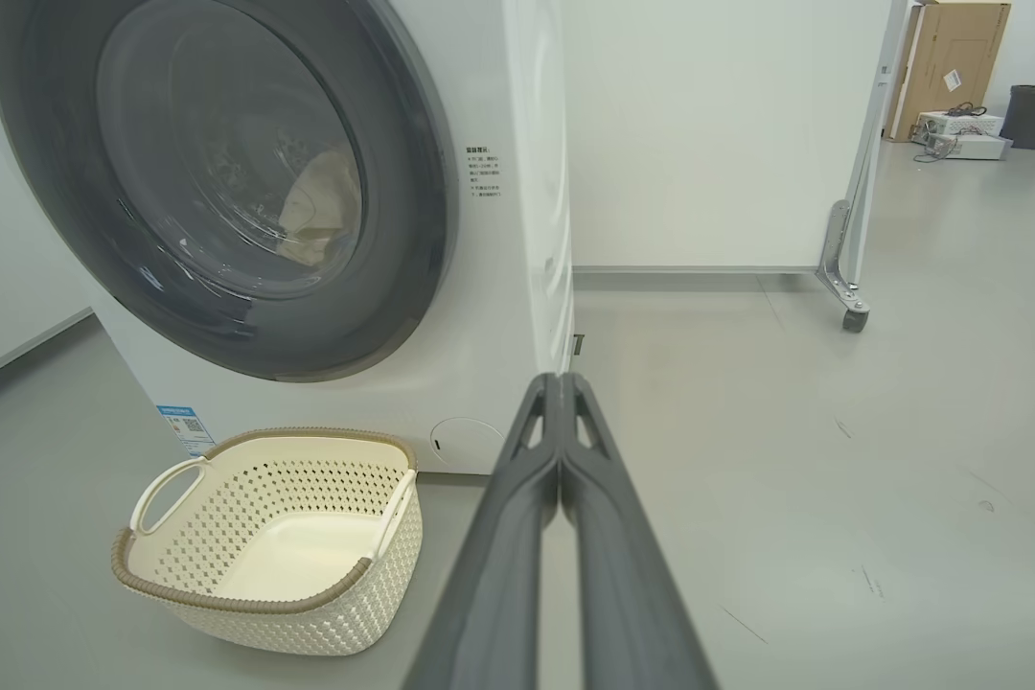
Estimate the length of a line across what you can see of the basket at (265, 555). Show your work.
Physical size ≈ 24.3 cm
Edges: (255, 646), (280, 429)
Apparent size = √((280 - 255)² + (646 - 429)²) = 218 px
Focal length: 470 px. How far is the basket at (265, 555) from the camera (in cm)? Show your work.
Distance from the camera = focal length × physical size / apparent size = 470 × 24.3 / 218 = 52.4 cm
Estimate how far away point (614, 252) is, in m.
1.049
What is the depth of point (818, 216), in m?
0.955
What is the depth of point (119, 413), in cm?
86.3
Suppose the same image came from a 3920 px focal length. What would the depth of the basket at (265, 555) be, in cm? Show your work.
Distance from the camera = focal length × physical size / apparent size = 3920 × 24.3 / 218 = 437.0 cm
